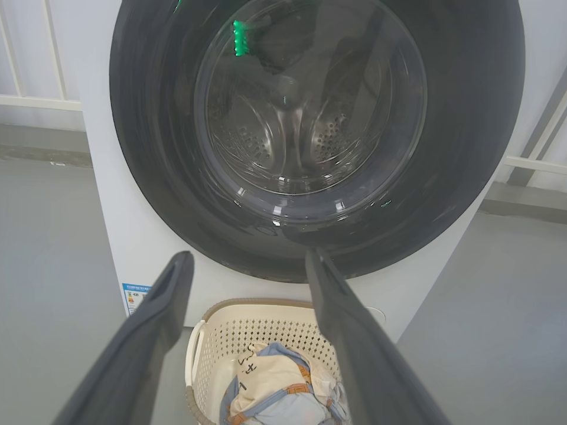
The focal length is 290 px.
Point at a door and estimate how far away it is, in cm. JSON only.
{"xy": [471, 118], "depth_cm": 32.6}
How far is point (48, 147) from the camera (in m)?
1.162
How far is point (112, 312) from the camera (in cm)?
63.1
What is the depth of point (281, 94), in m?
0.394
